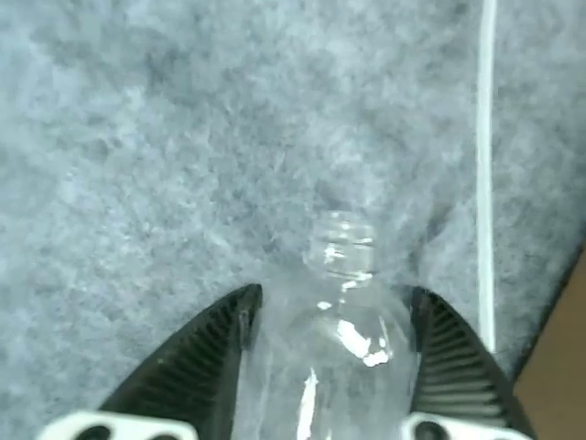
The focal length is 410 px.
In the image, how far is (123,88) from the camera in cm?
10.6

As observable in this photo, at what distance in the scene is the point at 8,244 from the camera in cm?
11.2

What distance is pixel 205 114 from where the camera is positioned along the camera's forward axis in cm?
10.9

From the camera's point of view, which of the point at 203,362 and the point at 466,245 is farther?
the point at 466,245

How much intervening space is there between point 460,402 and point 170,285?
0.08m

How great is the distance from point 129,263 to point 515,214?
0.369ft

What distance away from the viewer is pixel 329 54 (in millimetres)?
108

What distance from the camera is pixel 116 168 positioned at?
0.362 feet

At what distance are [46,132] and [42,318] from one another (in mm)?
52

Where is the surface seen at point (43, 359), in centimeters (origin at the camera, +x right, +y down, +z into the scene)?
(-7.6, 4.1, 12.0)

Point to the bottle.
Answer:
(343, 358)

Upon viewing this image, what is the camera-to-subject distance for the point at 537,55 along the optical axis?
0.370ft

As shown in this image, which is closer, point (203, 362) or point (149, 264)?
point (203, 362)

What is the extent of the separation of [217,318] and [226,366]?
0.046 feet

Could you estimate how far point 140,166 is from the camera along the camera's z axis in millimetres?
111

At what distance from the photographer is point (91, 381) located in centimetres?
12.3

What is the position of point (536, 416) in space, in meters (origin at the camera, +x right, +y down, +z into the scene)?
(0.066, 0.056, 0.118)
